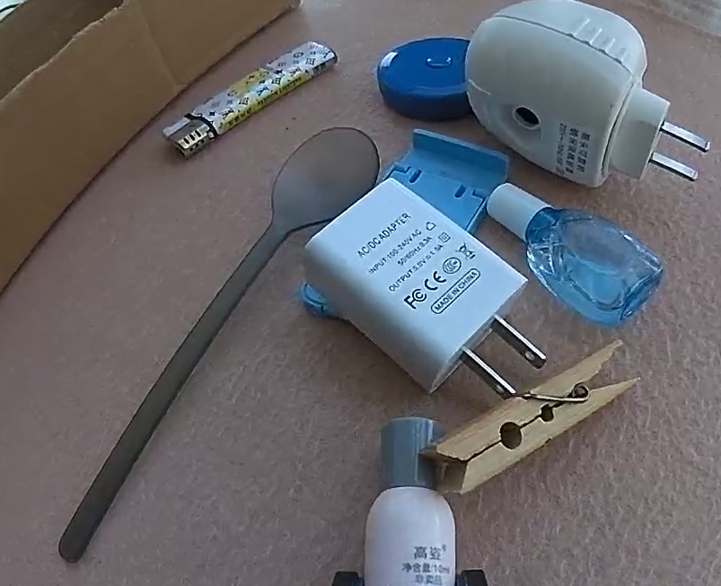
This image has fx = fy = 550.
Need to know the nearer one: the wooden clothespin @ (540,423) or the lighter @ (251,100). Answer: Depth-wise, of the wooden clothespin @ (540,423) and the lighter @ (251,100), the nearer is the wooden clothespin.
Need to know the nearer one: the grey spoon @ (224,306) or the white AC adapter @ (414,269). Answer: Depth-wise, of the grey spoon @ (224,306) and the white AC adapter @ (414,269), the nearer is the white AC adapter.
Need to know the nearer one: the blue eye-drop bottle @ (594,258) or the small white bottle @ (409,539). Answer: Depth-wise, of the blue eye-drop bottle @ (594,258) and the small white bottle @ (409,539), the nearer is the small white bottle.
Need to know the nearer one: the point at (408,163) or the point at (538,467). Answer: Depth-wise, of the point at (408,163) and the point at (538,467), the nearer is the point at (538,467).
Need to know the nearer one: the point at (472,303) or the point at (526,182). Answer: Depth-wise, of the point at (472,303) and the point at (526,182), the nearer is the point at (472,303).
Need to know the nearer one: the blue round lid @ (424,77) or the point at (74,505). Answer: Depth-wise, of the blue round lid @ (424,77) and the point at (74,505), the nearer is the point at (74,505).
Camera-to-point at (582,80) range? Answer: Seen from the camera, the point at (582,80) lies at a depth of 144 mm.
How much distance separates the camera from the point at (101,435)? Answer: The point at (101,435) appears at a camera distance of 155 mm.
